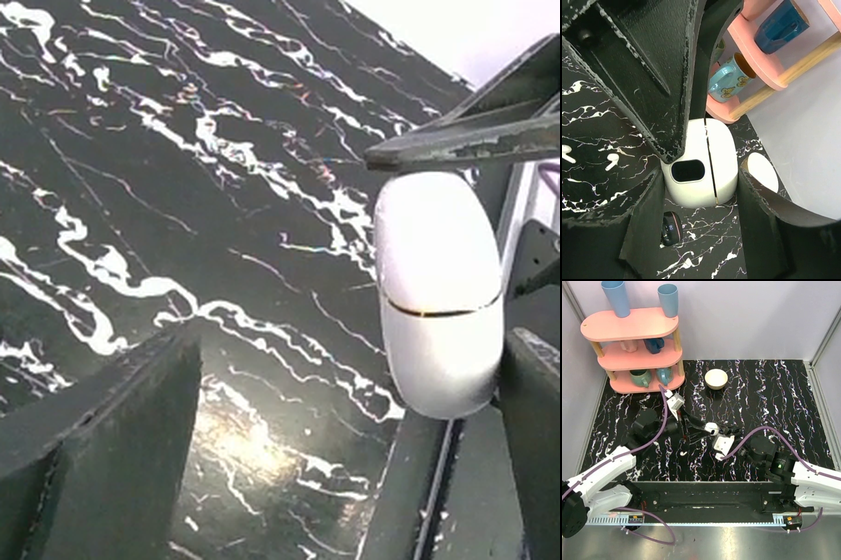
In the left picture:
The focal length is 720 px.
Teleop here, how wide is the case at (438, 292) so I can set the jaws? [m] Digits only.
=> 0.023
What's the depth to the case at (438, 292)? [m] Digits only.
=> 0.126
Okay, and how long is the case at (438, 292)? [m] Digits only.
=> 0.048
